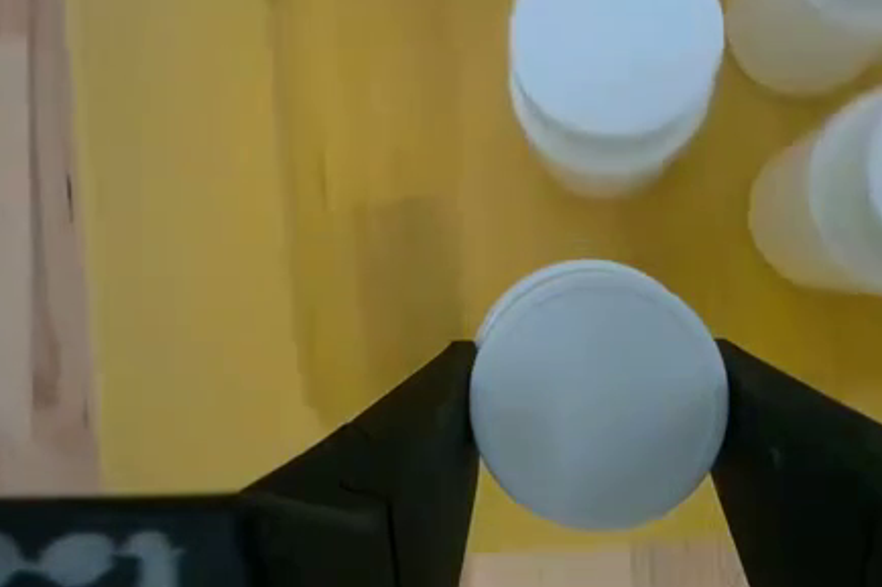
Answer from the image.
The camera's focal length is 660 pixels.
**Question:** If an object sitting exactly at the photo's centre swapped places with the cap at (598, 382), which way would that object move, left or right?
**Answer:** right

**Question:** Poking the cap at (598, 382) so it moves away from the image's vertical centre line: right or left side?
**Answer:** left

